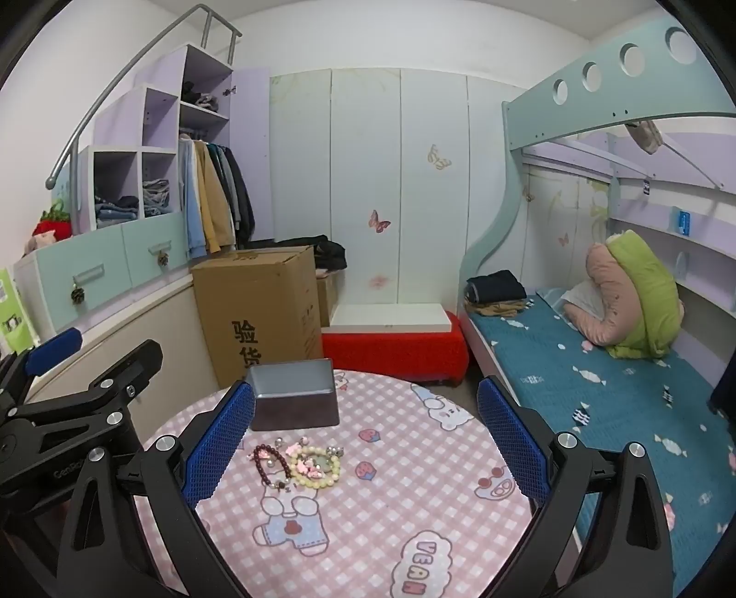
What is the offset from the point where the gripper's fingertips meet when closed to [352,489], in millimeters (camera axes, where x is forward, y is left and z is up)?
(174, 15, -194)

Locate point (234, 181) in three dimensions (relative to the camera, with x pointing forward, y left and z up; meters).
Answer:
(1.323, 0.699, 0.673)

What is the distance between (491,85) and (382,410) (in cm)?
186.5

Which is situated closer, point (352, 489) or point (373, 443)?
point (352, 489)

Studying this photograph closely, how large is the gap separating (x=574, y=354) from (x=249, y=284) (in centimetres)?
140.8

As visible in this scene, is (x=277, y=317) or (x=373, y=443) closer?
(x=373, y=443)

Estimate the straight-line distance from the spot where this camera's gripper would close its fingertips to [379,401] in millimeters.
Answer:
364

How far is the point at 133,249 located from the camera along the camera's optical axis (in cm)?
77.5

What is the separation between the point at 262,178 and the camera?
1.47 meters

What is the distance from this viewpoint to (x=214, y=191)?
1132mm

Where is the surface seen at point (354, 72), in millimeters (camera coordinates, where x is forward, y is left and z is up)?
(1265, 53, 1382)

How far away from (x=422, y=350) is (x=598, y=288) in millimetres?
1049

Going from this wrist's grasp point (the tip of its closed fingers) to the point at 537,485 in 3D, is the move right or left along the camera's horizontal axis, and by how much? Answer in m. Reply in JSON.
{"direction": "right", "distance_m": 0.048}

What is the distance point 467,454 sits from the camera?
1.121 ft

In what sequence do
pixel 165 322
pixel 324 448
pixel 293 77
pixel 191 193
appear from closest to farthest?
1. pixel 324 448
2. pixel 165 322
3. pixel 191 193
4. pixel 293 77

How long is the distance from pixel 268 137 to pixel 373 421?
162.0 cm

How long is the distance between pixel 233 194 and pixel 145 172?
0.51 metres

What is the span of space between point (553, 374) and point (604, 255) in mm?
764

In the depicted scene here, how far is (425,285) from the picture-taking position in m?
1.73

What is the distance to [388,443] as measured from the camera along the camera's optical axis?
1.242ft

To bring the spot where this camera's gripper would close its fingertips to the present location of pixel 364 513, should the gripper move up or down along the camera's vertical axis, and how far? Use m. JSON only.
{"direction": "down", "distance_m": 0.207}

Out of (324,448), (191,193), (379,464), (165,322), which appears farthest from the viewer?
(191,193)

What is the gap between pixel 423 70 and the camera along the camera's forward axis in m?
1.23

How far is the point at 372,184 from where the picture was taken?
1.53 m

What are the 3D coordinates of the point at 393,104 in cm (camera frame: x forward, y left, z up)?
(133.4, -17.7, 116.1)

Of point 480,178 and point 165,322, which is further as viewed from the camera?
point 480,178

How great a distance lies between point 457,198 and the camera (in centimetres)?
151.4
